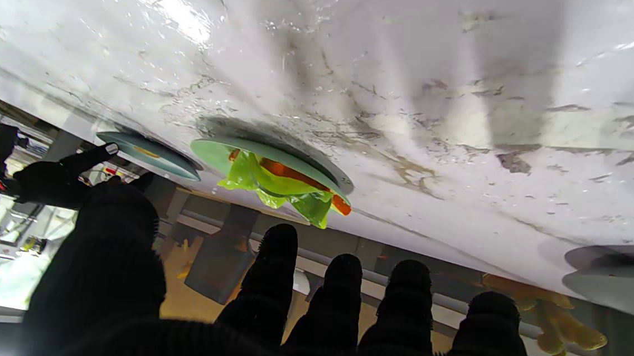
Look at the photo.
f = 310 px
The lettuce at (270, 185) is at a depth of 0.259 m.
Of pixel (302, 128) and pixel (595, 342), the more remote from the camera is pixel (595, 342).
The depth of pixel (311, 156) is 0.276 m.
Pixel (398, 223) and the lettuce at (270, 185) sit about 0.207 m from each other.
